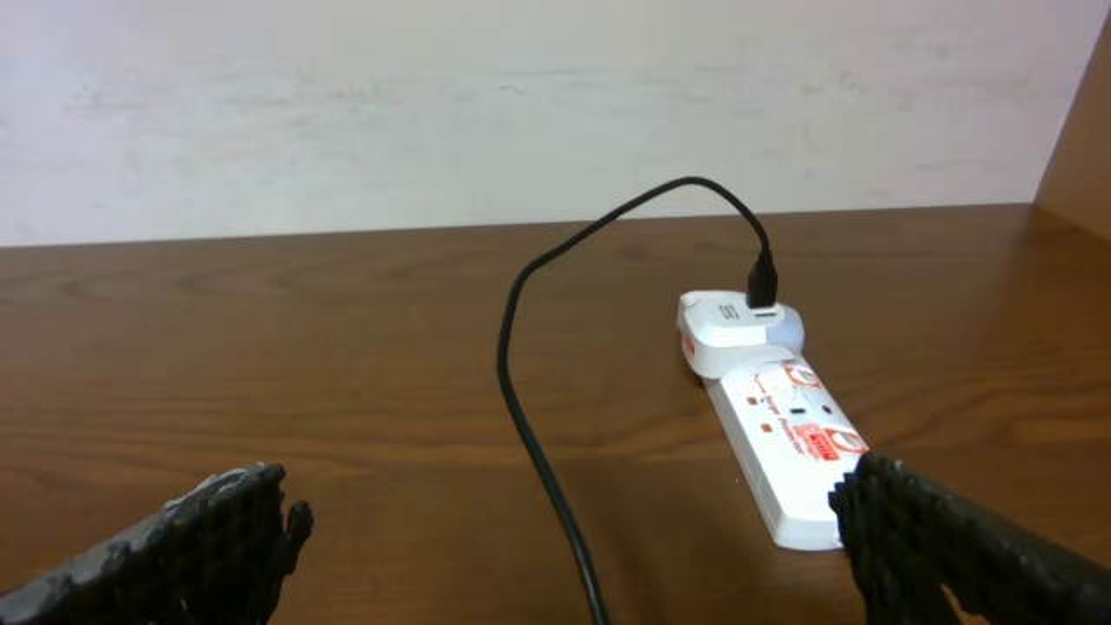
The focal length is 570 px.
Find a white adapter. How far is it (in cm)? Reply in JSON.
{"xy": [795, 441], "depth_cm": 29.7}
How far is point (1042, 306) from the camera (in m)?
0.447
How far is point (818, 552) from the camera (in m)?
0.265
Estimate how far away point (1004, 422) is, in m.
0.340
